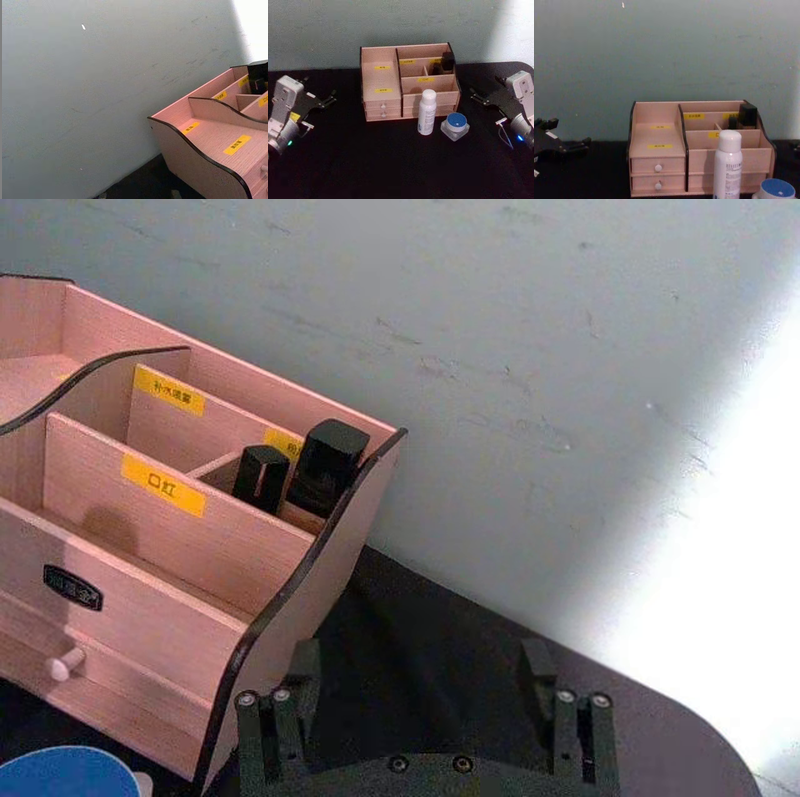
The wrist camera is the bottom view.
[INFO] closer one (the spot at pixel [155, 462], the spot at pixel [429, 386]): the spot at pixel [155, 462]
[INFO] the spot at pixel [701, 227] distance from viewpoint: 31 cm
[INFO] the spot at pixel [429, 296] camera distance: 37 cm
